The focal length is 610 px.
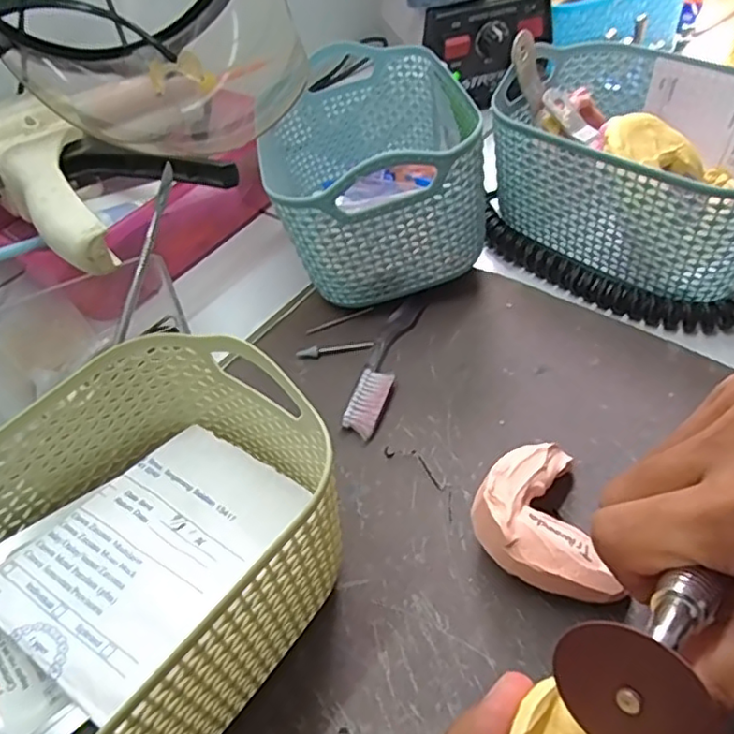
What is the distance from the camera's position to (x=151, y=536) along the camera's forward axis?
0.233 m

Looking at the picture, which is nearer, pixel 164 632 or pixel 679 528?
pixel 679 528

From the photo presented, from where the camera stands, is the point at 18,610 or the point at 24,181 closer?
the point at 18,610

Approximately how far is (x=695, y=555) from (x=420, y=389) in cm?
17.6

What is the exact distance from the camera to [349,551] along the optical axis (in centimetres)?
26.4

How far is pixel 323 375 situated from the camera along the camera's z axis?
33.4 cm

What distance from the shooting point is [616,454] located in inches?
11.16

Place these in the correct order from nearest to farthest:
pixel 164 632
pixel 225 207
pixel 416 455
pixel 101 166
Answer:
pixel 164 632, pixel 416 455, pixel 101 166, pixel 225 207

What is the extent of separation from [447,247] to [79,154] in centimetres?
22.3

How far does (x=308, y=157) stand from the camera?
0.441m

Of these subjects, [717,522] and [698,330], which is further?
[698,330]

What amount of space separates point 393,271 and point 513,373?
0.275 feet

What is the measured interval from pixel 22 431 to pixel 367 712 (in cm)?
16.6

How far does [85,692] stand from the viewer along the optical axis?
18.9 centimetres

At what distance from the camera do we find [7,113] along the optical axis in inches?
13.79

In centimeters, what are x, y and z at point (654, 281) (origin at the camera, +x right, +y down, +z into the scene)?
(15.6, -4.6, 33.3)

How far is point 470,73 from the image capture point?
0.486m

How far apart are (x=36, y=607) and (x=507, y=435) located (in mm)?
207

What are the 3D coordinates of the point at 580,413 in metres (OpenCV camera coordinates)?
(0.105, 0.023, 0.302)

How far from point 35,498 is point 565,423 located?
0.776 feet

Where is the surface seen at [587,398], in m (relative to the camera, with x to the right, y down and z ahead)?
(0.111, 0.016, 0.308)

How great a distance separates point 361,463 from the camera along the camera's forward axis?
29.4cm

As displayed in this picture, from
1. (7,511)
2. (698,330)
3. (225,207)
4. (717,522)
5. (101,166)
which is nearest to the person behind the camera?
(717,522)
